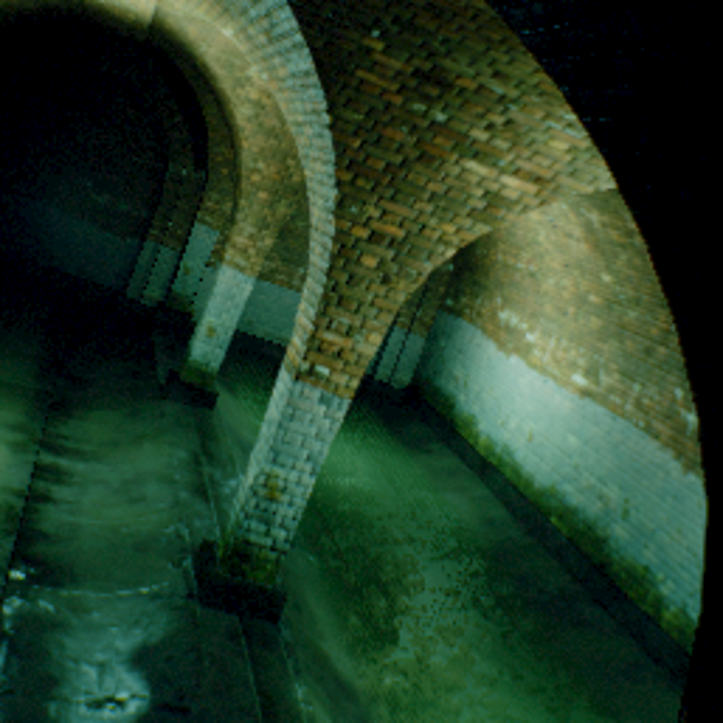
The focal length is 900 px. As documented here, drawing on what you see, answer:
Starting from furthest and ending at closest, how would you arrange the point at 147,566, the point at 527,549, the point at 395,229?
the point at 527,549
the point at 147,566
the point at 395,229

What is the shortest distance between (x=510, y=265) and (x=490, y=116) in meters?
9.31

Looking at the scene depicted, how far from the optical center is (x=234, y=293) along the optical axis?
1153 cm

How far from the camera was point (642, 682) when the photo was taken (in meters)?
9.37

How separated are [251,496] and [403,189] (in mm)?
2580

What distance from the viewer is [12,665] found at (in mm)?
5987

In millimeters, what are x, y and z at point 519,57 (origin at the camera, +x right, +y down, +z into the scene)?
(883, -1707, 4901)

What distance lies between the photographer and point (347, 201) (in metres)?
6.19

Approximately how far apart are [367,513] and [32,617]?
5.89 m

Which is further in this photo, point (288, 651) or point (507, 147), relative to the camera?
point (288, 651)

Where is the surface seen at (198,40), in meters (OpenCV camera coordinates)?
(-1.76, -3.47, 9.27)

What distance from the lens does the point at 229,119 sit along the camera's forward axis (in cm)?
1114

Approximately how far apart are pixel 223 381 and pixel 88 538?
661cm

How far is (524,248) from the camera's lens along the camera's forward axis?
1403 centimetres

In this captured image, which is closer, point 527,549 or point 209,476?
point 209,476

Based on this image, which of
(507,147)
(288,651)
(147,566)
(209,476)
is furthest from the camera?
(209,476)

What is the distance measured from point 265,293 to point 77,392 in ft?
19.8

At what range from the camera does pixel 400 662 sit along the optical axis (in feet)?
27.9

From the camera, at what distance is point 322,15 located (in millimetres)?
4917

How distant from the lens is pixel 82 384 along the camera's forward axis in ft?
38.9

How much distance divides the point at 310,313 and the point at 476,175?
1.62 m

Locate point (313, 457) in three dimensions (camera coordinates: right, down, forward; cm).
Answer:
(-37, 69, 697)

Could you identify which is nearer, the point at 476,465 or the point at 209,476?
the point at 209,476
